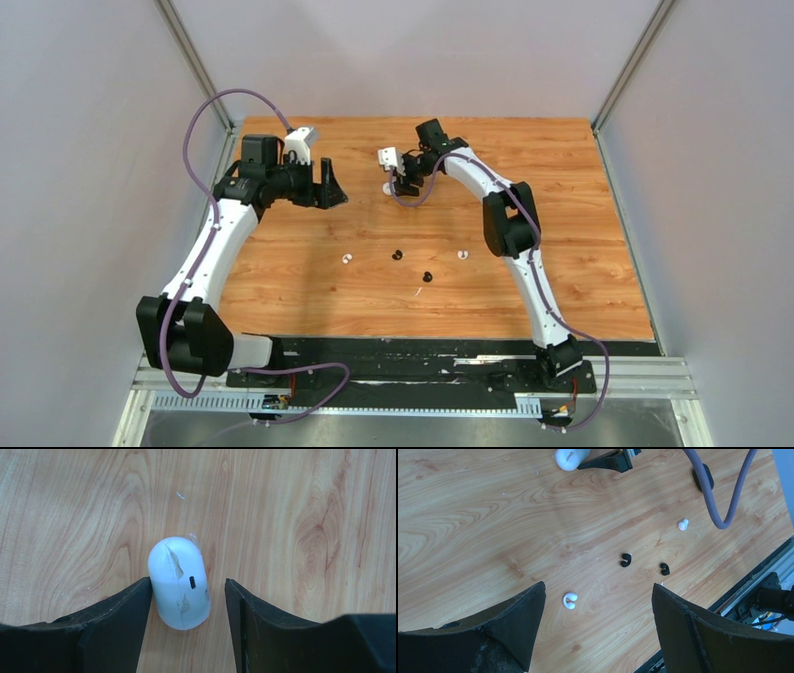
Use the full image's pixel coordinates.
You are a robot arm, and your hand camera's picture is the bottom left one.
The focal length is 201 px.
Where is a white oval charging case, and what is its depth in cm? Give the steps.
Position in the image: (180, 581)
Endpoints: (169, 538), (190, 629)
Size in pixels = sqrt((190 - 169)**2 + (629 - 538)**2) = 93 px
True size ~ 6.4 cm
Distance = focal length * true size / size in pixels = 201 * 6.4 / 93 = 13.8 cm
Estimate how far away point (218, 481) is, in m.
0.168
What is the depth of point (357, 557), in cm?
20.9
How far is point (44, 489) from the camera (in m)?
0.135
